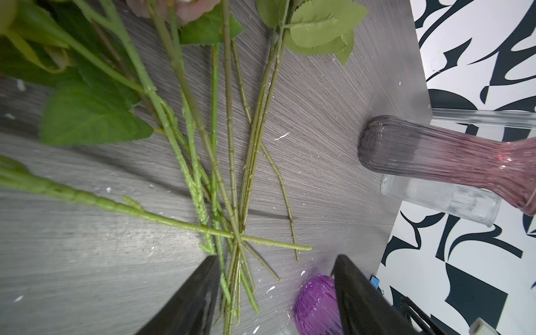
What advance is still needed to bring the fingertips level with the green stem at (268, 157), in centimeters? 12.7 cm
